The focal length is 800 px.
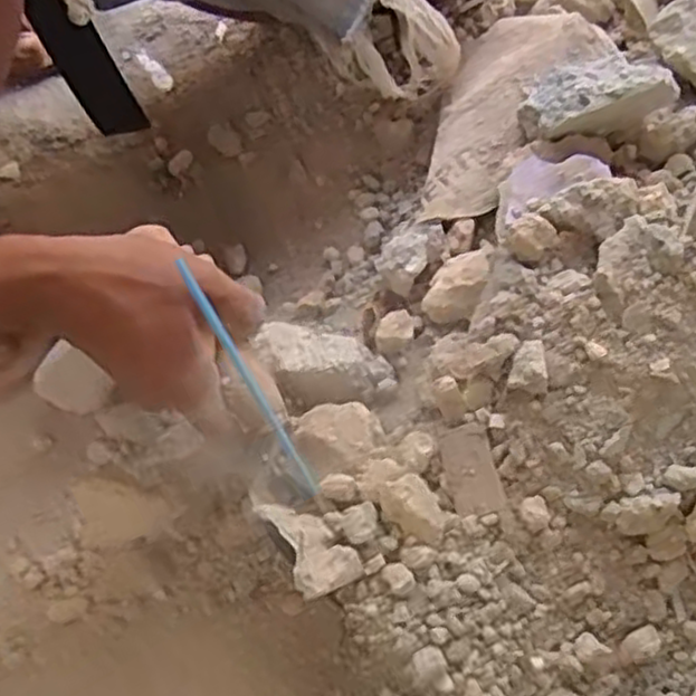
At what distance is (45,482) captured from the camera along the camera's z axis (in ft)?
1.82

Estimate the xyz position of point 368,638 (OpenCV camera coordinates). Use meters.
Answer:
(0.011, 0.142, 0.393)

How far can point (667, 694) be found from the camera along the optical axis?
1.397ft

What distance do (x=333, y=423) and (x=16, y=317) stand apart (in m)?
0.15

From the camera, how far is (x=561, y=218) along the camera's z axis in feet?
1.43

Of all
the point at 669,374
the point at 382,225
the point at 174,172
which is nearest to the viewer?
the point at 669,374

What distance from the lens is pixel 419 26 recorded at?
0.53 metres

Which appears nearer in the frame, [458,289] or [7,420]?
[458,289]

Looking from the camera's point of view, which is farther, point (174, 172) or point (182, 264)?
point (174, 172)

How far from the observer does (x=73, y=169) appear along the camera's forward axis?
68.0cm

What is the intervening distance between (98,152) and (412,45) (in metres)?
0.28

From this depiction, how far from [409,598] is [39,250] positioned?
9.38 inches

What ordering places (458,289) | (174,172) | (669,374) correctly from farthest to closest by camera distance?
1. (174,172)
2. (458,289)
3. (669,374)

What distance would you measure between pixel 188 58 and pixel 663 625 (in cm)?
56.1

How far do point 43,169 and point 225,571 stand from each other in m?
0.37

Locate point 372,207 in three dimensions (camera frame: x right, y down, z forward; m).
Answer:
(0.020, -0.102, 0.587)

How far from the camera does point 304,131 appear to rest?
63.4 centimetres

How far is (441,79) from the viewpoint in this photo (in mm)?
572

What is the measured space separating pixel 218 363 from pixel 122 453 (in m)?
0.17

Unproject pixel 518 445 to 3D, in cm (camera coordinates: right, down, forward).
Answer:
(9.1, 5.1, 41.4)

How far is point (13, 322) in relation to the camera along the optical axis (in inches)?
15.52

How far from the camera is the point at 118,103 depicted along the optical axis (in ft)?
1.85

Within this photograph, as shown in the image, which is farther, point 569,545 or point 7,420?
point 7,420
